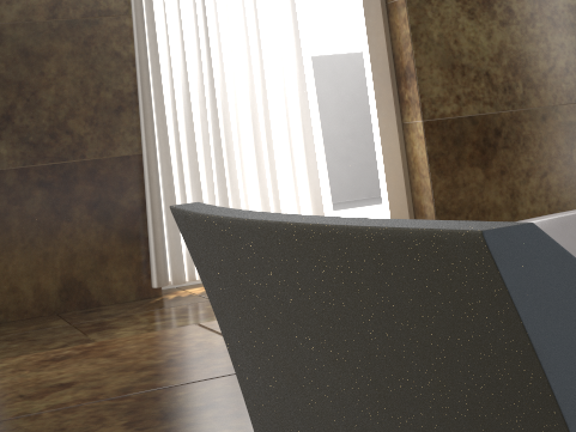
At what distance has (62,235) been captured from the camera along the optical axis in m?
2.61

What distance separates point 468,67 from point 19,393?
6.92 ft

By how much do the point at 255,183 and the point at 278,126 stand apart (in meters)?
0.17

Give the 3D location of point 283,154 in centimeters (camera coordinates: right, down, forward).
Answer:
(-1, -16, 281)

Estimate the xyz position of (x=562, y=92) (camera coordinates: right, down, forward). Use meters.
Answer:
(0.83, -0.37, 3.15)

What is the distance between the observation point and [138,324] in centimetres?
232

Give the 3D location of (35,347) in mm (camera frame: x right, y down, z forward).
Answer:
(-506, 254, 2184)

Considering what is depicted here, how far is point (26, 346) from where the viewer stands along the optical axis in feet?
7.25

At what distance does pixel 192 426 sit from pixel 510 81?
2.31 m

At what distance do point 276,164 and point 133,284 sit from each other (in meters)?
0.48

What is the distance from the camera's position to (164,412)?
40.5 inches

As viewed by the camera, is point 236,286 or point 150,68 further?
point 150,68

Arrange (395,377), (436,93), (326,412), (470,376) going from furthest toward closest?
(436,93)
(326,412)
(395,377)
(470,376)

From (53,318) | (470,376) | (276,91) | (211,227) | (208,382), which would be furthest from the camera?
(276,91)

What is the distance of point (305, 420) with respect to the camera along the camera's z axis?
0.48 m

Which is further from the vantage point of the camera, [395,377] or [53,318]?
[53,318]

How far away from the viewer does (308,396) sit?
464mm

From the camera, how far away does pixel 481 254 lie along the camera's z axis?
0.99 feet

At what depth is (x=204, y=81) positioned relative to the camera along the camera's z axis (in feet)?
8.80

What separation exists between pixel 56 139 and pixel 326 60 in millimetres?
3239

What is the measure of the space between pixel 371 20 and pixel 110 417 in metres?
2.16

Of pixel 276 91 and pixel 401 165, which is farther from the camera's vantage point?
pixel 401 165

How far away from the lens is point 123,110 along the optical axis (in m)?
2.65
